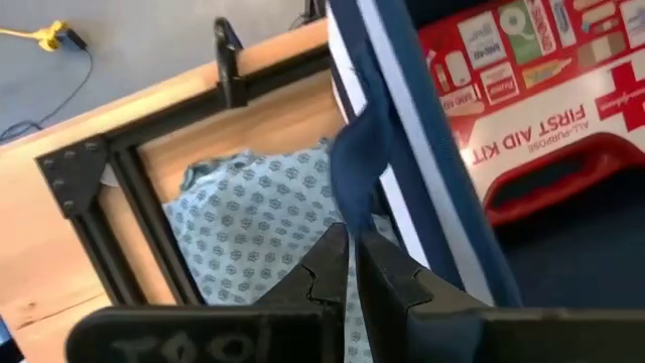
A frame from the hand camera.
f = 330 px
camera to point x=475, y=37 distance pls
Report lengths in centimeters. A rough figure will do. 25 centimeters.
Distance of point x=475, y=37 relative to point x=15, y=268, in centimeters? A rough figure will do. 47 centimeters.
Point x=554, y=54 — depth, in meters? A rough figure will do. 0.26 meters.
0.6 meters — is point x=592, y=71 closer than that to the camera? Yes.
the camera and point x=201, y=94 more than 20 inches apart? No.
